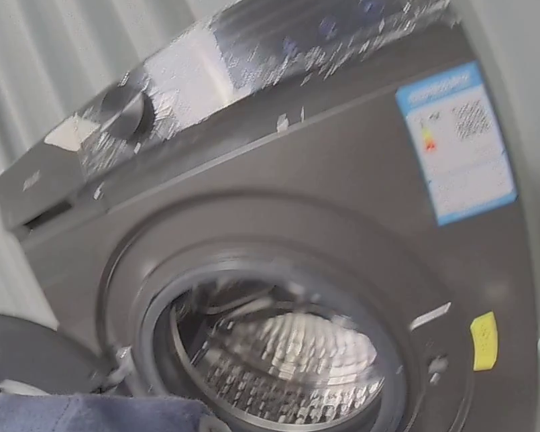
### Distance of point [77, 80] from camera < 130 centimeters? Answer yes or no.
Yes

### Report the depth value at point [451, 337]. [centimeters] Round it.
31 centimeters

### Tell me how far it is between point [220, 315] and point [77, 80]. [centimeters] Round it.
82 centimeters

